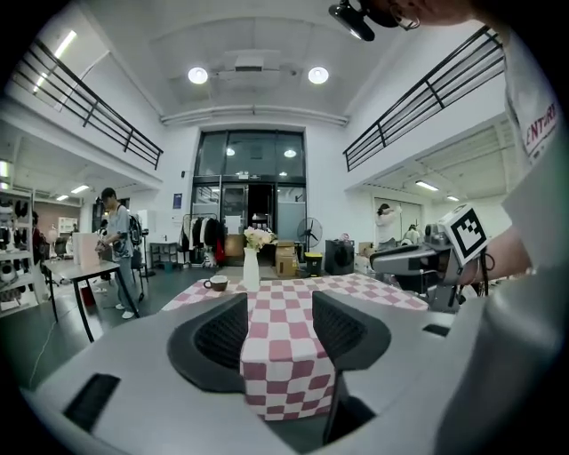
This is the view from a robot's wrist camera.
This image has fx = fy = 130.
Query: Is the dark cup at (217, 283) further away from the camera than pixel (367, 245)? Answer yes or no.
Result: no
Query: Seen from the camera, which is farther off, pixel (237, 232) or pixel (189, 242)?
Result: pixel (237, 232)
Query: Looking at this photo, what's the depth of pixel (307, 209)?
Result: approximately 3.73m
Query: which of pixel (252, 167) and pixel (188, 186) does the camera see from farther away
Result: pixel (252, 167)
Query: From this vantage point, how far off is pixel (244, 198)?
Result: approximately 3.71m
